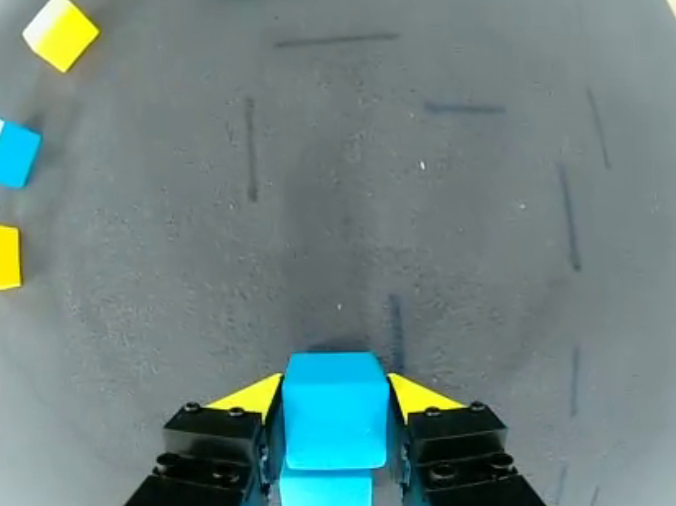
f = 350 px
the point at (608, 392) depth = 0.119 m
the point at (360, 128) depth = 0.124 m
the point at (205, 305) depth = 0.122 m
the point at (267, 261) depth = 0.123 m
